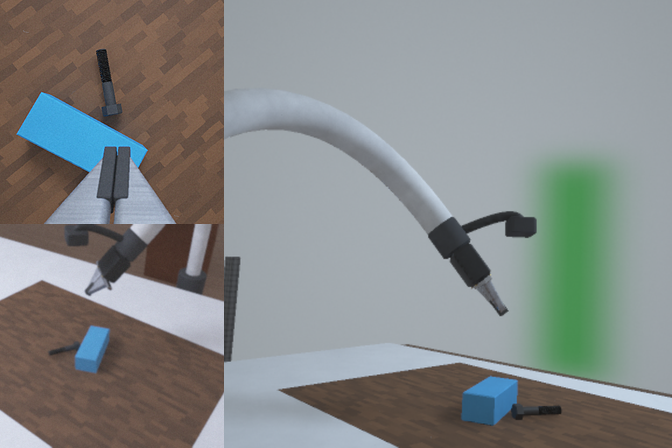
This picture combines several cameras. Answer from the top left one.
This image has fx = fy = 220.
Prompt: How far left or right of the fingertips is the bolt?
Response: 2.2 centimetres to the left.

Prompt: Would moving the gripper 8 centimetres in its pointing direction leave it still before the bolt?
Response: Yes.

